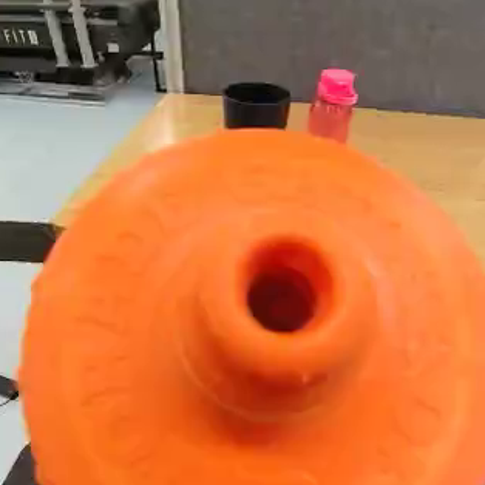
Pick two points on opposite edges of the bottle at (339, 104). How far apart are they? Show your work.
Actual size ≈ 5.8 cm
Edges: (315, 98), (352, 108)
Size in pixels = √((352 - 315)² + (108 - 98)²) = 38 px
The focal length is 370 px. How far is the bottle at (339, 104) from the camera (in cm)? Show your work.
Depth = focal length × actual size / size in pixels = 370 × 5.8 / 38 = 56.5 cm
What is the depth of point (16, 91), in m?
2.918
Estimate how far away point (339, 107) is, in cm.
54.5
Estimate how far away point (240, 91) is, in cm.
52.0
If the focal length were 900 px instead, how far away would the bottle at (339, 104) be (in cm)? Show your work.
Depth = focal length × actual size / size in pixels = 900 × 5.8 / 38 = 137.4 cm
